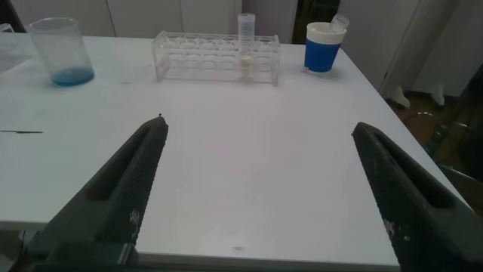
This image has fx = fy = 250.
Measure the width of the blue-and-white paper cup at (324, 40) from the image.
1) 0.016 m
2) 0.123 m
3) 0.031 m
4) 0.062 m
4) 0.062 m
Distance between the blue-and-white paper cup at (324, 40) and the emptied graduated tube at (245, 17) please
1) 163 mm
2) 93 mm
1) 163 mm
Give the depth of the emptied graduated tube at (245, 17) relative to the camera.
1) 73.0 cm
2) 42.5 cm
2) 42.5 cm
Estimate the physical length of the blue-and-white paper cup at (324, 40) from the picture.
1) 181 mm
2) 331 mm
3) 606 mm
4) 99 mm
4) 99 mm
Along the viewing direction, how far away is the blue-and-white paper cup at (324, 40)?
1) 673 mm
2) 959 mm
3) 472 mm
3) 472 mm
